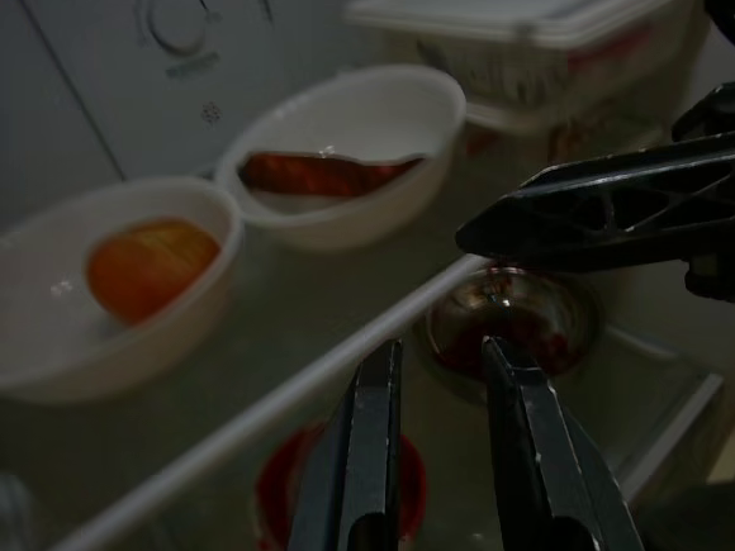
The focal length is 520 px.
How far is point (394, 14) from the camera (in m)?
0.334
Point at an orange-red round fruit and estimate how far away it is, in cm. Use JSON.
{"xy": [140, 270], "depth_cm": 24.4}
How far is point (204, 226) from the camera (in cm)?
29.2
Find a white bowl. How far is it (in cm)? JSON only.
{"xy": [378, 114], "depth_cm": 35.9}
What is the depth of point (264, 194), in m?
0.331
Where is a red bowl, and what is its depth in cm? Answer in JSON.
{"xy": [274, 489], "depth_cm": 38.9}
